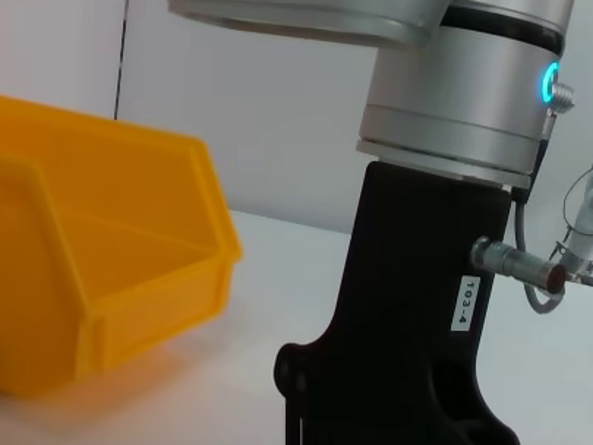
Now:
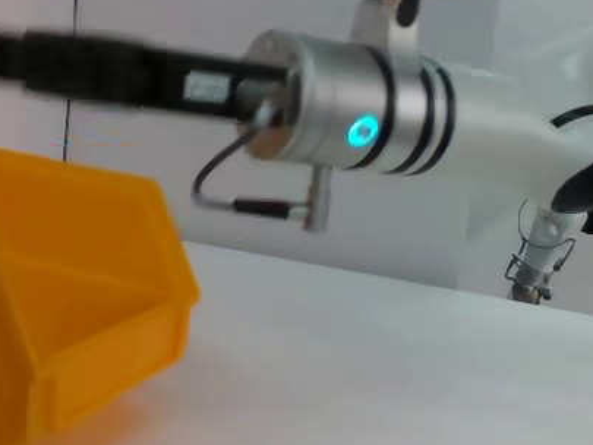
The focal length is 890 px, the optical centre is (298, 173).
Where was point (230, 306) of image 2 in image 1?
[271, 271]
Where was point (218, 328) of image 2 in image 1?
[259, 290]
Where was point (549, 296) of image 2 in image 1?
out of view
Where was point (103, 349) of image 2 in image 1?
[148, 295]
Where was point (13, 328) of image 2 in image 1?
[66, 269]
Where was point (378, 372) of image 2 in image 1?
hidden
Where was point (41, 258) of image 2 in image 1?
[92, 213]
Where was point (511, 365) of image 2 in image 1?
[547, 337]
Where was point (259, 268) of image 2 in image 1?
[301, 237]
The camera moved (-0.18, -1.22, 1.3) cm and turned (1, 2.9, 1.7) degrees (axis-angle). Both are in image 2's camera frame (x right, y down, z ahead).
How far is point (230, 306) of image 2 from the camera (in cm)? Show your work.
In image 1: (271, 271)
Lens distortion: small
With the camera's turn undone = (271, 271) rotated by (-1, -2.9, -1.7) degrees = (229, 288)
Shift in y = 288 - 306 = -18 px
Pixels from centre = 288 - 173 = 115 px
Depth = (focal length × move down - pixels from centre × move ahead) / shift = (890 × (-1.22) - 115 × 1.3) / (-18) = (-1085.8 - 149.5) / (-18) = -1235.3 / (-18) = 68.6 cm
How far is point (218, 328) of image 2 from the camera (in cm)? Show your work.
In image 1: (259, 290)
Lens distortion: small
With the camera's turn undone = (259, 290) rotated by (-1, -2.9, -1.7) degrees = (217, 308)
Shift in y = 308 - 328 = -20 px
Pixels from centre = 308 - 173 = 135 px
Depth = (focal length × move down - pixels from centre × move ahead) / shift = (890 × (-1.22) - 135 × 1.3) / (-20) = (-1085.8 - 175.5) / (-20) = -1261.3 / (-20) = 63.1 cm
